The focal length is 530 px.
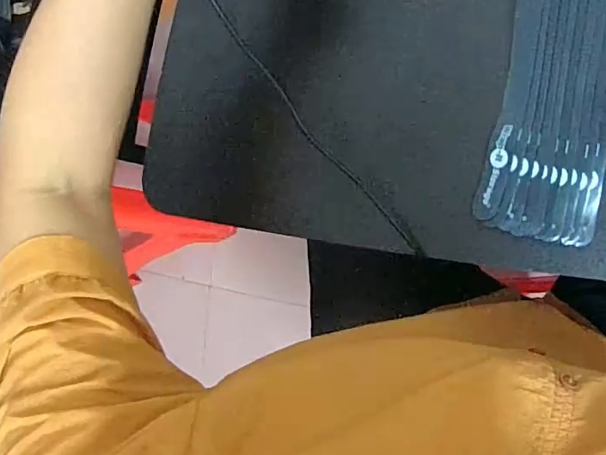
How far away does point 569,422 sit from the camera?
25.5 cm

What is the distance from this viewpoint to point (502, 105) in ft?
1.113

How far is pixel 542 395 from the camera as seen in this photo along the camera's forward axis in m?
0.264

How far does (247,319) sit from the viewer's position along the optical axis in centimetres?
122.4

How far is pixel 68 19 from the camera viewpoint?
265 millimetres

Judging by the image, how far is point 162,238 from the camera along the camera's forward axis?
3.787ft
